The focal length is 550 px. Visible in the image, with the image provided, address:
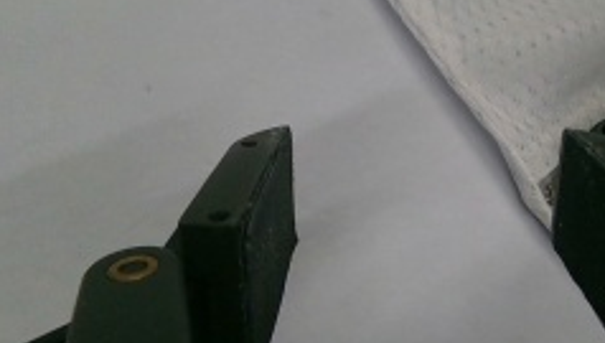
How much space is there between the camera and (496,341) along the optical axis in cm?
14.2

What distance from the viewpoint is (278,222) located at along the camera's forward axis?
0.094 metres

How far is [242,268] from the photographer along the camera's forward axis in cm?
7.6

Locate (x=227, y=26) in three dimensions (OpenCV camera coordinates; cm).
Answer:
(-2.1, -4.1, 16.1)

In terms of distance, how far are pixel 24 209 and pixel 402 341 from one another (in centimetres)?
9.5

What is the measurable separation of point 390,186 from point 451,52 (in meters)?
0.052

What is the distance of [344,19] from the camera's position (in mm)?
169

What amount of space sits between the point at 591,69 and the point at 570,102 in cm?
1.7

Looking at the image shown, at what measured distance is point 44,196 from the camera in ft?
0.448

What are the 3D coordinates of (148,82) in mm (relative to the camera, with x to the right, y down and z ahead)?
(-40, -23, 151)

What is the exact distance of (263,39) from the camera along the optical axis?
0.161 metres

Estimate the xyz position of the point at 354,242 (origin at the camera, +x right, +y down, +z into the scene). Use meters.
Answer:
(0.014, 0.019, 0.145)

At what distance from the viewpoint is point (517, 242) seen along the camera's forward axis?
15.3cm

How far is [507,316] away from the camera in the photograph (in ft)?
0.476

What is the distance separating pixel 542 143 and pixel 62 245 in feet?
0.444

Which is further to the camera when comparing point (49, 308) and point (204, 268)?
point (49, 308)

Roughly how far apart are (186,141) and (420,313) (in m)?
0.075

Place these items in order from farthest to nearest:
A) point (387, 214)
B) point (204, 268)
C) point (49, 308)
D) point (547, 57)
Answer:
point (547, 57), point (387, 214), point (49, 308), point (204, 268)

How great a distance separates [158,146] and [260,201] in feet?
0.228

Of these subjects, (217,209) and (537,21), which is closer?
(217,209)

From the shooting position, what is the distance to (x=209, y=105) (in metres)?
0.151

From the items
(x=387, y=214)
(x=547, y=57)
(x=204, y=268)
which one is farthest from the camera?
(x=547, y=57)

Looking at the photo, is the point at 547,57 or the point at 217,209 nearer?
the point at 217,209
